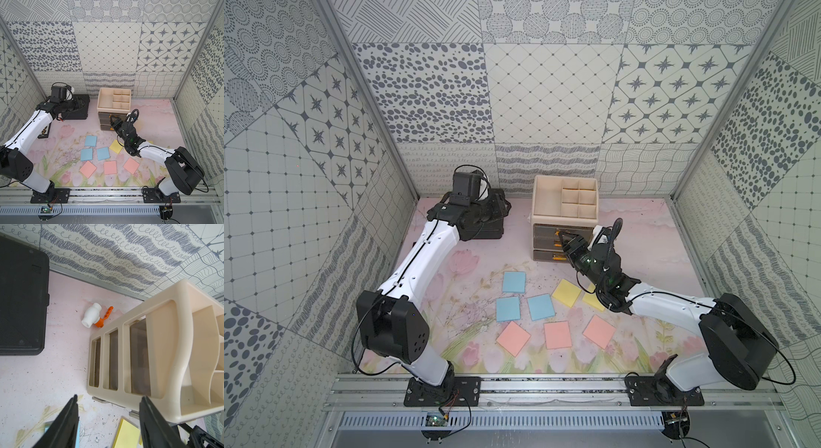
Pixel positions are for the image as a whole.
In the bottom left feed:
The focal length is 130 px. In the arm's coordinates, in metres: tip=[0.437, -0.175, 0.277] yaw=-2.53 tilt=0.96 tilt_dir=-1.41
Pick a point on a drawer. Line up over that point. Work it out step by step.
Drawer: at (165, 344)
Spot straight below the gripper: (51, 390)
Gap right in the image ≈ 0.089 m
Gap up in the image ≈ 0.059 m
Image right, in the arm's axes = (cos(yaw), sin(yaw)) = (cos(-2.53), sin(-2.53)) = (-0.819, -0.574)
Image up, in the arm's axes = (-sin(yaw), cos(yaw)) = (0.574, -0.819)
Move = gap right × image right + gap up × image up = 0.089 × (-0.819, -0.574) + 0.059 × (0.574, -0.819) = (-0.039, -0.099) m
New position = tip + move = (0.437, -0.175) + (-0.039, -0.099) = (0.398, -0.274) m
Distance to move = √((-0.039)² + (-0.099)²) = 0.106 m
Already lined up (within 0.02 m)? 0.106 ≥ 0.02, so no
